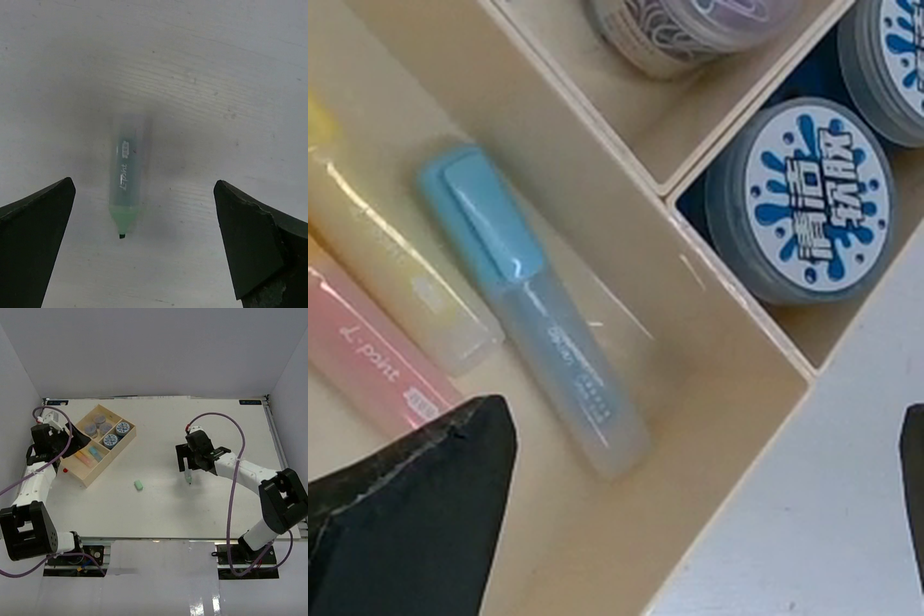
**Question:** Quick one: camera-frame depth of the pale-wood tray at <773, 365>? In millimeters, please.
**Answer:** 261 millimeters

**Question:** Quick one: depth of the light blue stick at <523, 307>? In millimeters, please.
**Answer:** 275 millimeters

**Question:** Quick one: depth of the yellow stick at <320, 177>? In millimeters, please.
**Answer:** 250 millimeters

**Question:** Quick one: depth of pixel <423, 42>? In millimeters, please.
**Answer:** 255 millimeters

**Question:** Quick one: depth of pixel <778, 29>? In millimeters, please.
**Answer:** 274 millimeters

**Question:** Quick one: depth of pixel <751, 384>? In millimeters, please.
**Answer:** 276 millimeters

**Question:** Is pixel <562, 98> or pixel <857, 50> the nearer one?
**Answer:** pixel <562, 98>

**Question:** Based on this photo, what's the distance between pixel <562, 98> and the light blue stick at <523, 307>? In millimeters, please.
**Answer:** 75 millimeters

